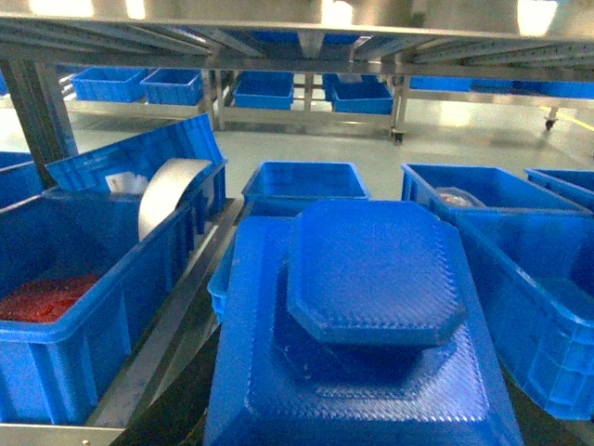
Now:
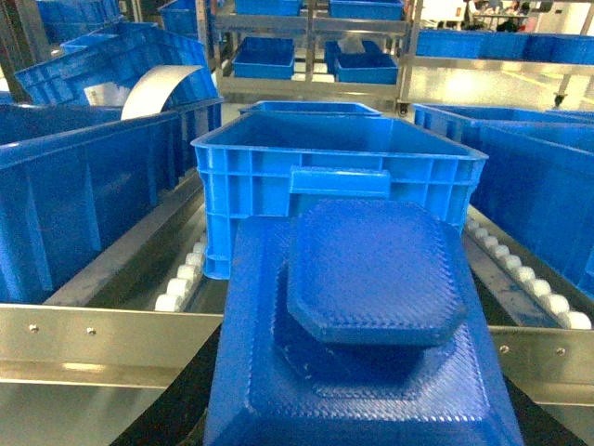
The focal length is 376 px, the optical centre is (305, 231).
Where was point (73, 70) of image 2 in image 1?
[97, 163]
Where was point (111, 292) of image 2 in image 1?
[144, 403]
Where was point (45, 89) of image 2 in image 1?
[72, 178]
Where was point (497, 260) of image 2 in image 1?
hidden
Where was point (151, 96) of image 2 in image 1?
[167, 193]
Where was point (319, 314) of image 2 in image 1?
on the gripper
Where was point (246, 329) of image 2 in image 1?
moved
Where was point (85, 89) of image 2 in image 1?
[107, 177]
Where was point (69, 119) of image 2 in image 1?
[93, 208]
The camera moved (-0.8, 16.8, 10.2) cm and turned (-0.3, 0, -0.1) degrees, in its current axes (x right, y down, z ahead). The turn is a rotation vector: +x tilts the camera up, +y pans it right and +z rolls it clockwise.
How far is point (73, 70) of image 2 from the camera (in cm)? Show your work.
In image 1: (97, 163)
Lens distortion: small
With the camera's turn undone = (97, 163) rotated by (0.3, 0, 0.1) degrees = (97, 161)
Disparity in y = 161 − 70 = 91 px
Pixels from centre = 161 − 231 = -70 px
Depth = (focal length × move down − pixels from centre × move ahead) ÷ disparity = (376 × 16.8 − (-70) × 10.2) ÷ 91 = (6316.8 − (-714)) ÷ 91 = 7030.8 ÷ 91 = 77.3 cm
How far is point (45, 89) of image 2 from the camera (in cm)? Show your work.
In image 1: (72, 178)
Lens distortion: small
With the camera's turn undone = (72, 178) rotated by (0.3, 0, 0.1) degrees = (72, 176)
Disparity in y = 176 − 89 = 87 px
Pixels from centre = 176 − 231 = -55 px
Depth = (focal length × move down − pixels from centre × move ahead) ÷ disparity = (376 × 16.8 − (-55) × 10.2) ÷ 87 = (6316.8 − (-561)) ÷ 87 = 6877.8 ÷ 87 = 79.1 cm
